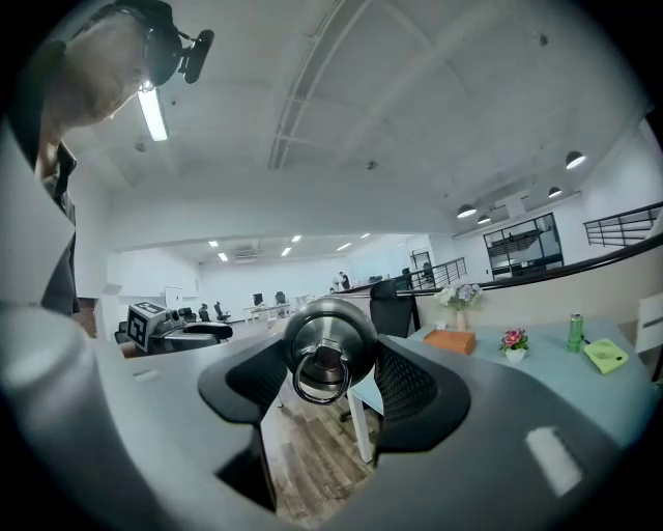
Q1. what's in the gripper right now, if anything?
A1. a round metal object with a ring

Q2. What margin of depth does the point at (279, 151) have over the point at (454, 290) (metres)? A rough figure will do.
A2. 1.4 meters

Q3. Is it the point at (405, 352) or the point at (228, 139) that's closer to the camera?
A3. the point at (405, 352)

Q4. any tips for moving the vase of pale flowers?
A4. grip the vase low, keep it upright

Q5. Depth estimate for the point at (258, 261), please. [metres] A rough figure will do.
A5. 5.9 meters

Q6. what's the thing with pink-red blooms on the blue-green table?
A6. a small potted flower plant

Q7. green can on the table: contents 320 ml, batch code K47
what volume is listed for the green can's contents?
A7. The green can's contents are listed as 320 ml.

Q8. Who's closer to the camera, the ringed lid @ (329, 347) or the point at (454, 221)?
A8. the ringed lid @ (329, 347)

